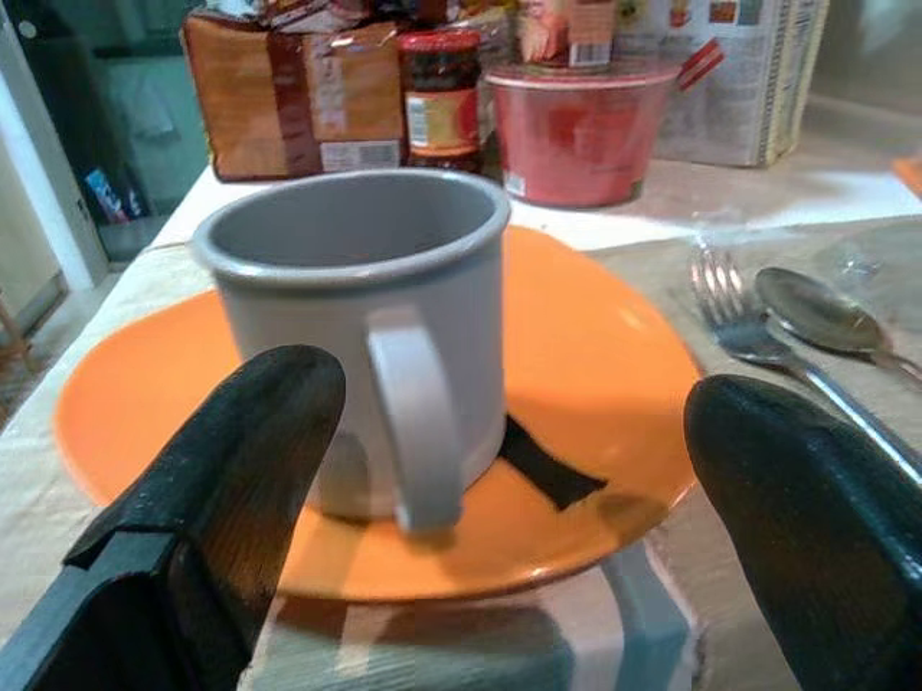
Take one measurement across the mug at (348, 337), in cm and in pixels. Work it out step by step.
Real size ~ 10.8 cm
Edge pixels: (345, 516), (352, 173)
Size in pixels = sqrt((352 - 345)**2 + (516 - 173)**2) = 343 px
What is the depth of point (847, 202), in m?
0.398
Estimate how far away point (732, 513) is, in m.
0.089
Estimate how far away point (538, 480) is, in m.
0.181
